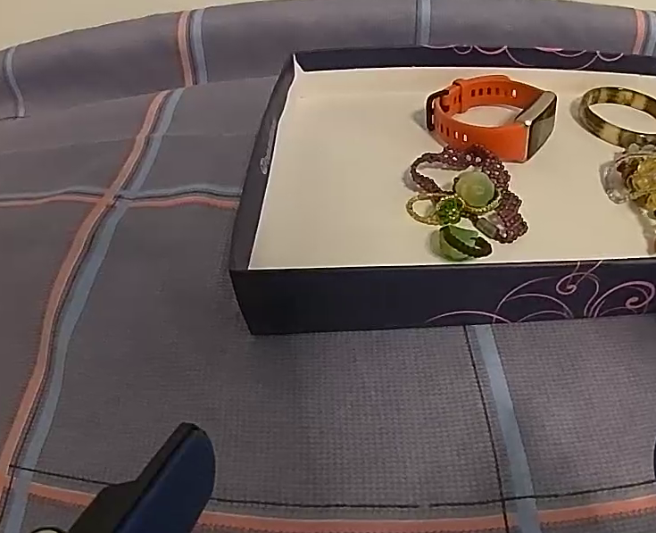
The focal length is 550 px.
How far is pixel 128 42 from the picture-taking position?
1.212 feet

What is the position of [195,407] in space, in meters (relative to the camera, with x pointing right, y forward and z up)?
(-0.046, 0.177, -0.047)

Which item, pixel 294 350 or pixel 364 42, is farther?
pixel 364 42

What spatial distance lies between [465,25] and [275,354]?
0.902 ft

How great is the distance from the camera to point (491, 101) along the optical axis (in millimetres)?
296

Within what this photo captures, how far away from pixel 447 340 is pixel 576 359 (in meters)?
0.05

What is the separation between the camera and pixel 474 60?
0.30m

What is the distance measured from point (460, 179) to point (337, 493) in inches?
5.52

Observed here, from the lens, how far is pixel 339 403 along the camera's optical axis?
174mm

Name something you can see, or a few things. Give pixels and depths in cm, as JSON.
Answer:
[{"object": "tray", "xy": [562, 299], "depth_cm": 17.9}, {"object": "bedspread", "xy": [339, 411], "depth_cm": 17.2}]

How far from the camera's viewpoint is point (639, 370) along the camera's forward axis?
16.7cm

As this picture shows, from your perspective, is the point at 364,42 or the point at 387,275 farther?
the point at 364,42

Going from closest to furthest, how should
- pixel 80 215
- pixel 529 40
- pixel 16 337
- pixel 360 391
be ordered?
pixel 360 391 → pixel 16 337 → pixel 80 215 → pixel 529 40

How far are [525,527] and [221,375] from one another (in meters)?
0.11

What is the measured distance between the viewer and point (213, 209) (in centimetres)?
25.4

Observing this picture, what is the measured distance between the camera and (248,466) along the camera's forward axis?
16.0 centimetres

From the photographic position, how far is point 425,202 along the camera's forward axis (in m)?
0.24

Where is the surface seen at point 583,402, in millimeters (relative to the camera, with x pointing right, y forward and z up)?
(82, 162, -45)
